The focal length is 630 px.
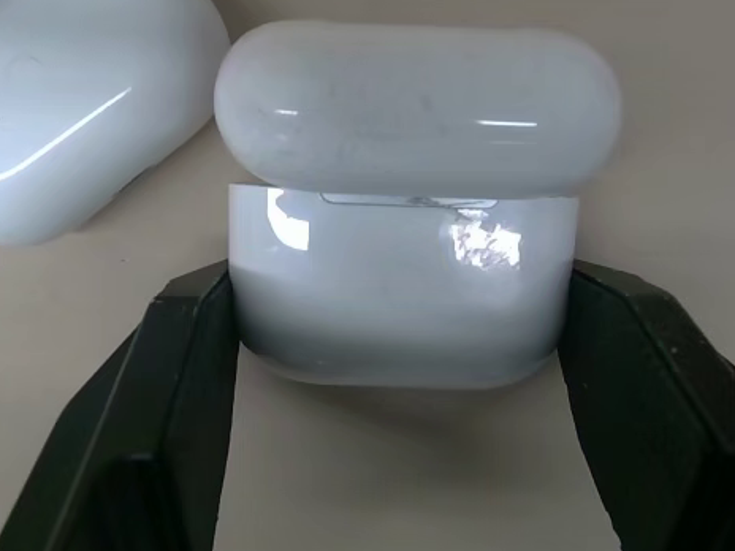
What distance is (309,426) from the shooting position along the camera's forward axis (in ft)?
0.306

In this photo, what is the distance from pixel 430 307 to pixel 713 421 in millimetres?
34

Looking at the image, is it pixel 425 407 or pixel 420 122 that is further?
pixel 425 407

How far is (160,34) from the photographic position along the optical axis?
0.246 ft

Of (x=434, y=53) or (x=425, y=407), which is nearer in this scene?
(x=434, y=53)

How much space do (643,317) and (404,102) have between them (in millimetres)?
38

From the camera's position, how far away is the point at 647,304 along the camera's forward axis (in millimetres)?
77

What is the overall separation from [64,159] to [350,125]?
0.038m

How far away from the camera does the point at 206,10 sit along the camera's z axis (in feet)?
0.254

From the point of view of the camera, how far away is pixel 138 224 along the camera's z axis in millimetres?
92

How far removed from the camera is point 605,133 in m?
0.073

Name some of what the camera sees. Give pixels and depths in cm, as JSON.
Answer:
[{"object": "small rounded white case", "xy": [403, 293], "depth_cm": 8.2}]

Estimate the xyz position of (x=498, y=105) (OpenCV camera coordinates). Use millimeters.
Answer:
(15, -19, 70)

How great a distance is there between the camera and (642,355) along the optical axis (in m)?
0.072

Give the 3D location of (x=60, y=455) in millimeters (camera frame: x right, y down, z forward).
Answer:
(-31, 18, 62)

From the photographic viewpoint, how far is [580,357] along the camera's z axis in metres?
0.088

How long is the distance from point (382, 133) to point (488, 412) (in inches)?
1.81
